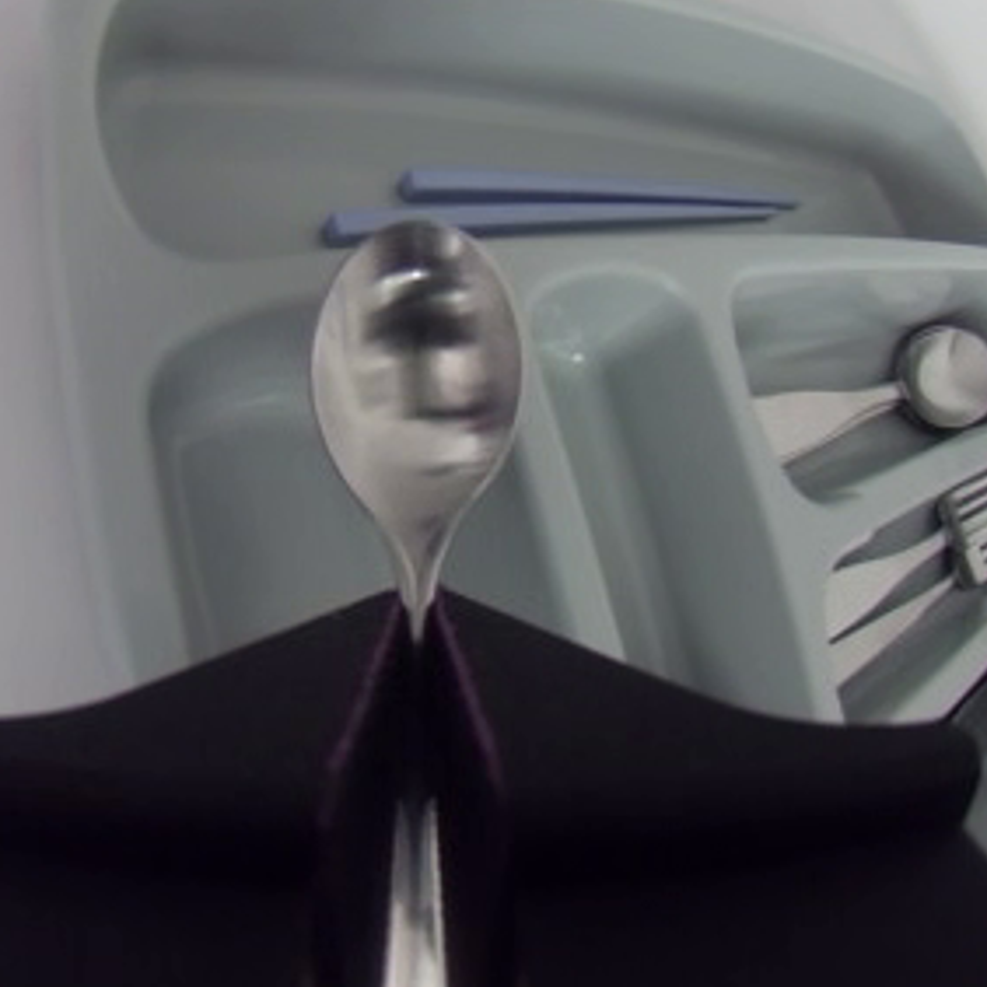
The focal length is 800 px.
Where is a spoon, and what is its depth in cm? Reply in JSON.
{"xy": [414, 348], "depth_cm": 9.8}
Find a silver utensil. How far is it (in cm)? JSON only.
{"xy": [943, 386], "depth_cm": 26.2}
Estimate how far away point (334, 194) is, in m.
0.180
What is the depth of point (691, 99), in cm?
24.1
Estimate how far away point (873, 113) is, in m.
0.280
